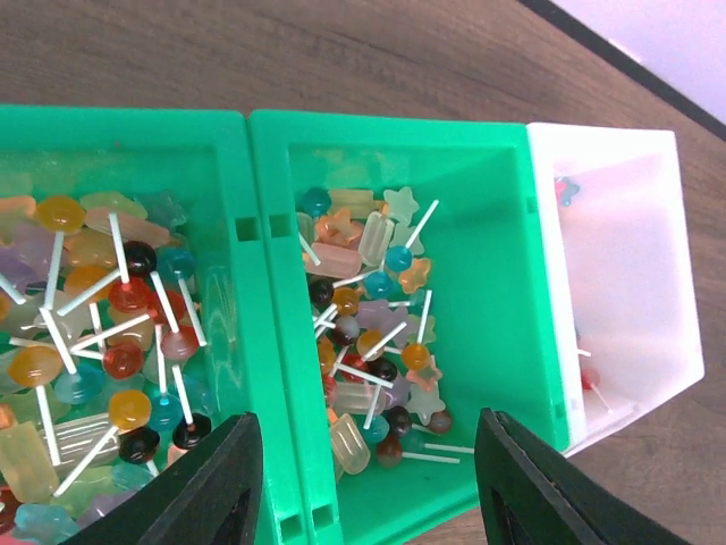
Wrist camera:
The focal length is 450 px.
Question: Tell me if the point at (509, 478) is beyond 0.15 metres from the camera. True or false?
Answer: False

